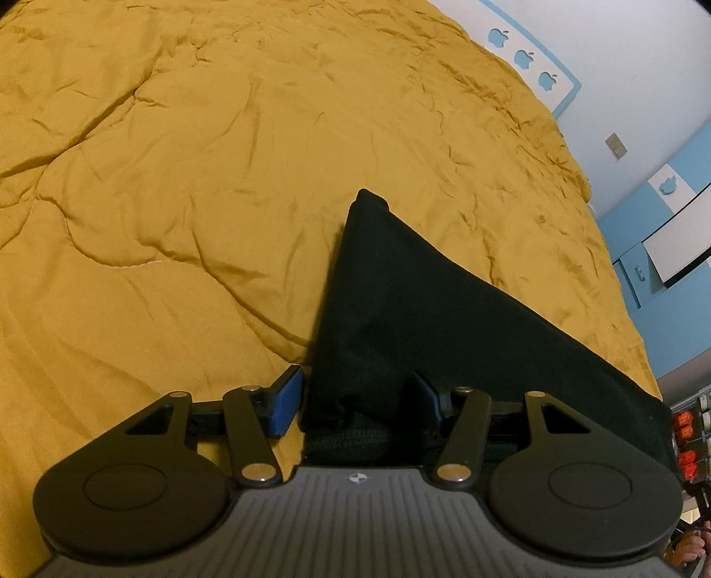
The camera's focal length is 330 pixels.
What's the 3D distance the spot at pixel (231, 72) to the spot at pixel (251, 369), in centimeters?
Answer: Looks like 29.3 cm.
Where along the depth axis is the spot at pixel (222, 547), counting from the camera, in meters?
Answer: It's about 0.040 m away.
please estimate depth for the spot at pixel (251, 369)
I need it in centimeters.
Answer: Roughly 13.6 cm from the viewpoint.
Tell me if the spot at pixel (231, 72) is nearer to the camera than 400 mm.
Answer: Yes
